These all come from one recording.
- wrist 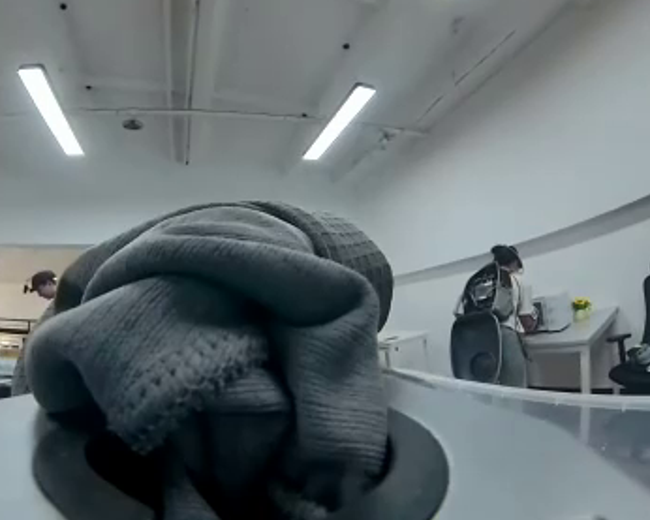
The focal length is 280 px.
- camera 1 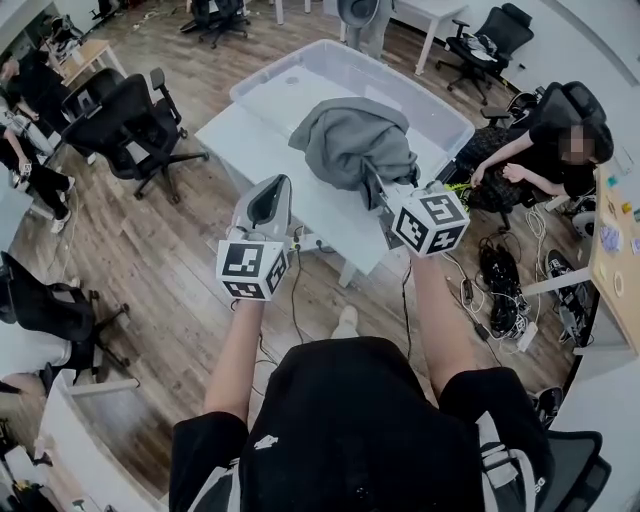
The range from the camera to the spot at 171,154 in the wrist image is 3.15 metres.
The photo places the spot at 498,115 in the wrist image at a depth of 2.46 metres.
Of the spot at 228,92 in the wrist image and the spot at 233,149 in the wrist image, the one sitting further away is the spot at 233,149 in the wrist image.
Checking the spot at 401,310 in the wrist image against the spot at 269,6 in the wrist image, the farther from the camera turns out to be the spot at 401,310 in the wrist image.
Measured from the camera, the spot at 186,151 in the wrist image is 3.13 metres away.
